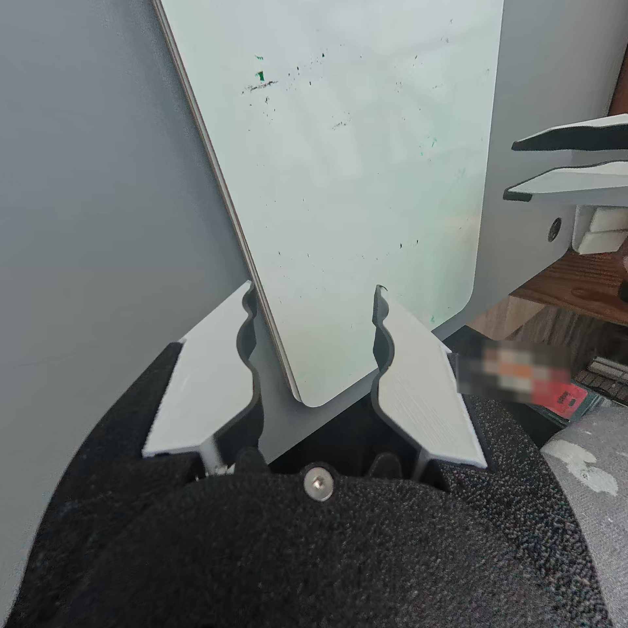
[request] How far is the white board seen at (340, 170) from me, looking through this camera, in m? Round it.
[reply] Maybe 0.17 m.
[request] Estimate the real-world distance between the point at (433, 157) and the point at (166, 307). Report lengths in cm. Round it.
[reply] About 22 cm, straight-line.
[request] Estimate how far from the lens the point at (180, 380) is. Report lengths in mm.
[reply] Approximately 79 mm.
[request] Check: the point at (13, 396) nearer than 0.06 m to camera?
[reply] No.
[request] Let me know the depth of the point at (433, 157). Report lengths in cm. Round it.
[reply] That's 21 cm.
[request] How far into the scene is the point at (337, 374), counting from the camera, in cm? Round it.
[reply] I'd estimate 24 cm.
